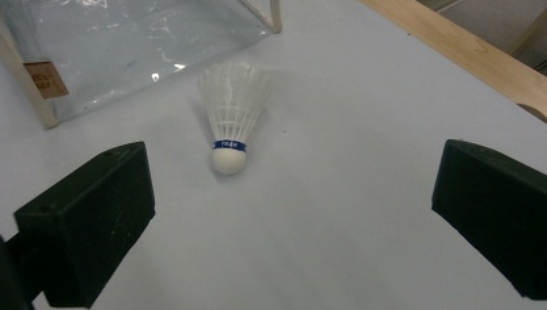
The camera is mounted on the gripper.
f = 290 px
The estimated depth of the spot at <221, 255> from the camera is 7.8 inches.
The small brown tag located at <40, 79> sits 8.4 inches from the camera.
The spot at <78, 116> lies at roughly 9.9 inches from the camera.
